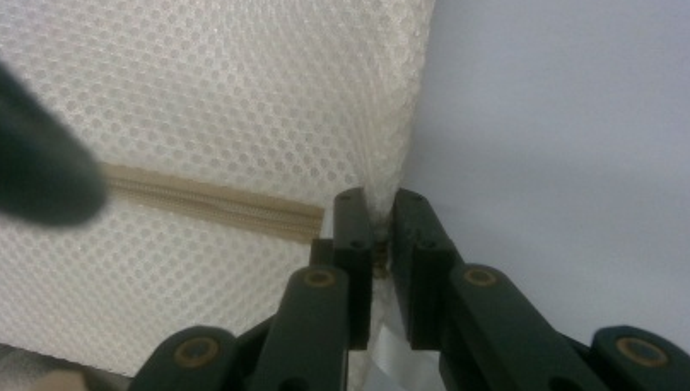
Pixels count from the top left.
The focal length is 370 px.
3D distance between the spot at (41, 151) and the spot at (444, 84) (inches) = 5.1
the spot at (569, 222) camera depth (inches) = 4.5
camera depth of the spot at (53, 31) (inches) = 4.2
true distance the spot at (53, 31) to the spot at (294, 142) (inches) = 3.1
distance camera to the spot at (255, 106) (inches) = 3.9
